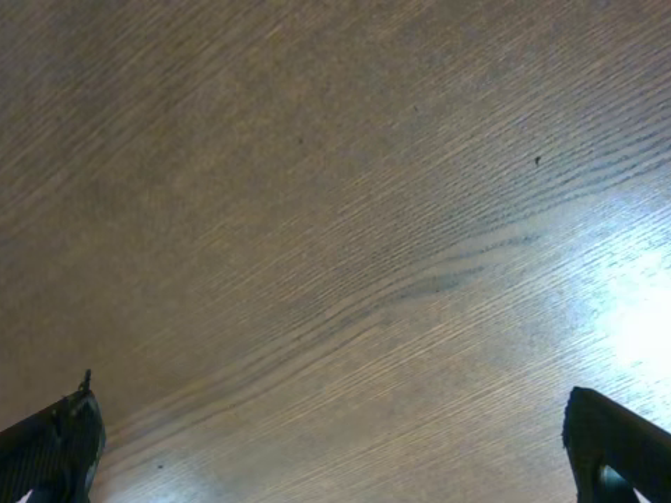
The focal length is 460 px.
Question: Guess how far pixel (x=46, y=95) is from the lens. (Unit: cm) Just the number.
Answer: 24.6

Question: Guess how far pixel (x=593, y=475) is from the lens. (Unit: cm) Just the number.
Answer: 8.6

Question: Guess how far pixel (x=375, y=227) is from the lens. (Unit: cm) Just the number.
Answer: 25.8

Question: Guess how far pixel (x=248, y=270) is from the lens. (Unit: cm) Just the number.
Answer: 26.9

